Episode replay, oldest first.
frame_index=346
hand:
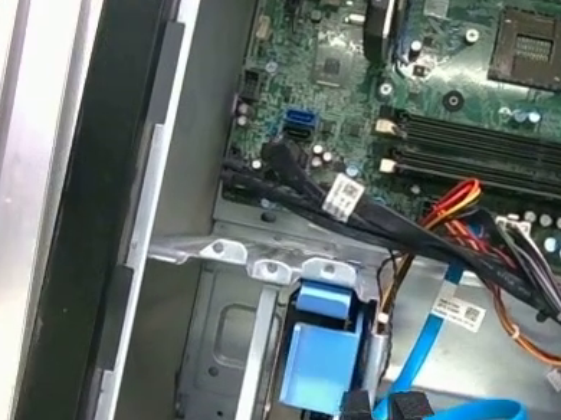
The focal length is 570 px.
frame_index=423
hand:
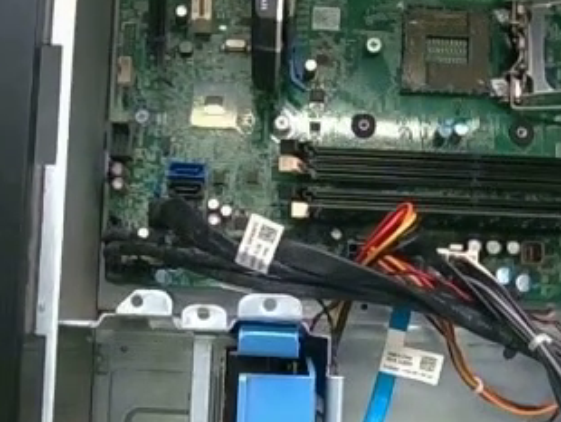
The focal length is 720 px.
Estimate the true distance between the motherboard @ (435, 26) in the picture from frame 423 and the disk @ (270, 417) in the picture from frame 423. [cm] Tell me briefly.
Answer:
Estimated: 23.4 cm.
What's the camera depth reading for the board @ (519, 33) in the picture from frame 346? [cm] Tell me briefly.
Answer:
Depth: 30.6 cm.
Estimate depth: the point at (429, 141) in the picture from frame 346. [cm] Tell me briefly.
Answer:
Somewhere near 30.6 cm.
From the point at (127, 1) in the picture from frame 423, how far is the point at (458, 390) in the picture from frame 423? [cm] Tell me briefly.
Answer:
Roughly 24.8 cm.
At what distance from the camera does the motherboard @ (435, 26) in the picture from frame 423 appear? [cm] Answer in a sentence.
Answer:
It's roughly 36.0 cm from the lens.
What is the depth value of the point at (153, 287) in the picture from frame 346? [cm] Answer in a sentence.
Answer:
The depth is 26.6 cm.
